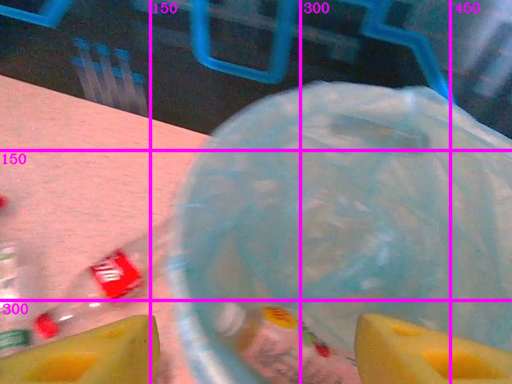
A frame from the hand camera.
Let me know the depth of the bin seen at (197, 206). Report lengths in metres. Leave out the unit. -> 0.22
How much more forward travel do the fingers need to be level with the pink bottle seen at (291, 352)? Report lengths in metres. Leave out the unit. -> 0.18
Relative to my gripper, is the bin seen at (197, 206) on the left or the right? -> left
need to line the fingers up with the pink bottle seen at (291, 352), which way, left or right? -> right
